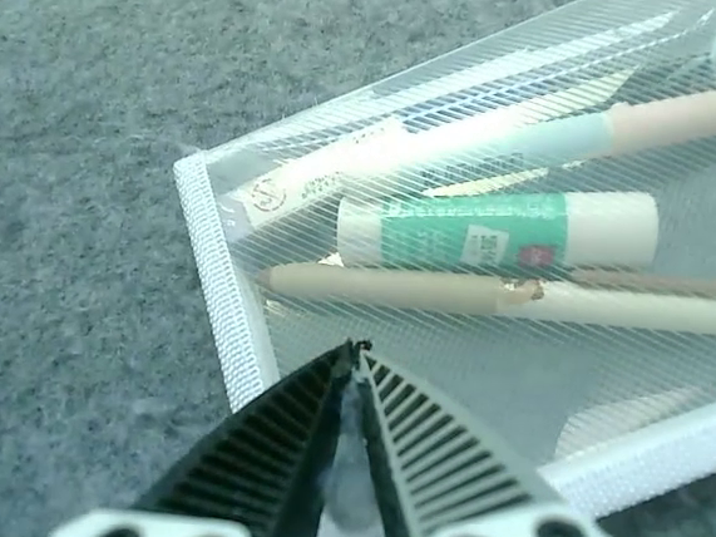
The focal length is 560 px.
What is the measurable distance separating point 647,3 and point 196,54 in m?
0.153

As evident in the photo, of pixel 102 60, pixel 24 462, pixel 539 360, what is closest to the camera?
pixel 539 360

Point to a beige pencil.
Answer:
(470, 296)

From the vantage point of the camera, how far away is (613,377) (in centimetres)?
14.0

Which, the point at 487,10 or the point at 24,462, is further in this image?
the point at 487,10

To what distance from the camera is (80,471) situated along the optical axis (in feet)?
0.533

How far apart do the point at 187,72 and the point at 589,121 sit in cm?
13.6

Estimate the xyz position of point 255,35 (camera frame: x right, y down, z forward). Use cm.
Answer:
(-3.7, -8.3, 20.4)

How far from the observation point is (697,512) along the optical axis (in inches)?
5.24

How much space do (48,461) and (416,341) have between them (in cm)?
11.2

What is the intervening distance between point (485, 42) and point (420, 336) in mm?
104

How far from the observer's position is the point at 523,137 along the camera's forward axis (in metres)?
0.167

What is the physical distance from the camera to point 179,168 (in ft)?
0.610

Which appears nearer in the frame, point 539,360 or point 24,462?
point 539,360

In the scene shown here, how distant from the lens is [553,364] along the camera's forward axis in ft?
0.463

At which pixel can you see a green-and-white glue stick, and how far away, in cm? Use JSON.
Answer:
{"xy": [495, 230], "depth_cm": 14.8}

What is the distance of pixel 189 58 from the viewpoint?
20.6 cm

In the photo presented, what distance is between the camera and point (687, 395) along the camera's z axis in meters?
0.141

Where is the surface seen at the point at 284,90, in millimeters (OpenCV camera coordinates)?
(-25, -60, 194)
